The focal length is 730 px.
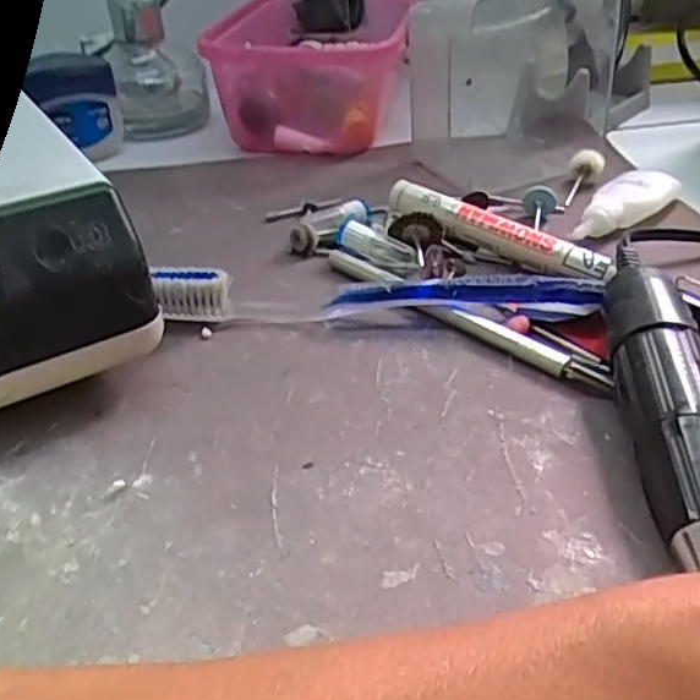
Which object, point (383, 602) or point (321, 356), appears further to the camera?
point (321, 356)

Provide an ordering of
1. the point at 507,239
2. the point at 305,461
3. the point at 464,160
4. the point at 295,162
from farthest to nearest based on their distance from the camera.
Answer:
the point at 295,162 → the point at 464,160 → the point at 507,239 → the point at 305,461

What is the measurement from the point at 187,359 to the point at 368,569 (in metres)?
0.114

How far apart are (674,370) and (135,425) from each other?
170mm

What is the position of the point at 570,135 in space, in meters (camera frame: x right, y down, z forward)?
(0.126, -0.123, 0.416)

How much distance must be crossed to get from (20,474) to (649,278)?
214 mm

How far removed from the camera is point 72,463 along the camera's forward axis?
228 millimetres

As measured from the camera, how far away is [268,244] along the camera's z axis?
0.340m

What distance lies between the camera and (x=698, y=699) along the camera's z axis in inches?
4.04

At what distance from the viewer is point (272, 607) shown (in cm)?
18.6

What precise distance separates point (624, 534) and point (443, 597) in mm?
55

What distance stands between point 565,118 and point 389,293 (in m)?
0.219

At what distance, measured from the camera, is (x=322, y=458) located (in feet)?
0.744

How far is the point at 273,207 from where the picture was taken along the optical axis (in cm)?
37.3

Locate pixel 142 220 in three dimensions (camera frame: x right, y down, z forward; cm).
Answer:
(-10.4, -6.4, 36.4)

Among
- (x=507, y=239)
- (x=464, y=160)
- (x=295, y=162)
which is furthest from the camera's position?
(x=295, y=162)

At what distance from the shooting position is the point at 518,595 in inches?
7.40

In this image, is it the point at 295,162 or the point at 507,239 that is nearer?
the point at 507,239

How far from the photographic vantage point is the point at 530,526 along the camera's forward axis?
0.674 feet

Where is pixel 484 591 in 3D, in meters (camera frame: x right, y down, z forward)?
(0.034, 0.062, 0.189)

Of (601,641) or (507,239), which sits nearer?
(601,641)

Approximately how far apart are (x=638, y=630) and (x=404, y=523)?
0.103 metres

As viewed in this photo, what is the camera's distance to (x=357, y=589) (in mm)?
190
